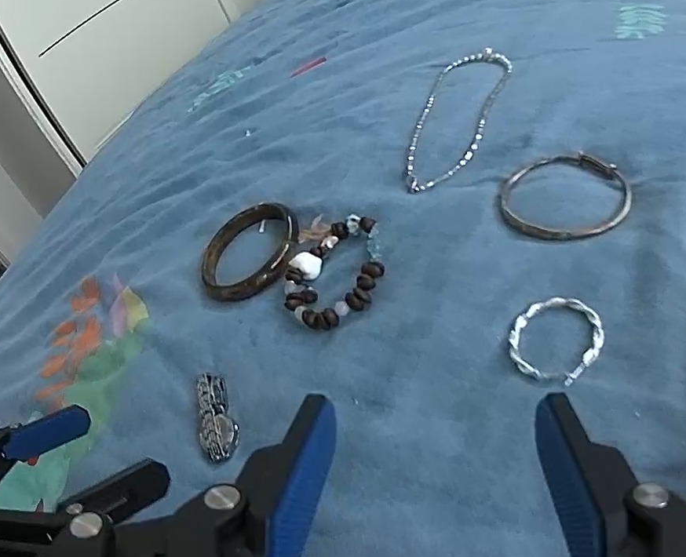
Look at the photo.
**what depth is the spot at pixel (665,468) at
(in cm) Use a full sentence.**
The distance between the lens and the spot at pixel (665,468) is 12.7 centimetres.

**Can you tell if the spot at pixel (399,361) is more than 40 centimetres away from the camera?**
No.

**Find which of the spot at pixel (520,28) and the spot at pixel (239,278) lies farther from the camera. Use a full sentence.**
Between the spot at pixel (520,28) and the spot at pixel (239,278), the greater distance from the camera belongs to the spot at pixel (520,28).

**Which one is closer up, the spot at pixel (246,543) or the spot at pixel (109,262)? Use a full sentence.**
The spot at pixel (246,543) and the spot at pixel (109,262) differ in depth, and the closer of them is the spot at pixel (246,543).

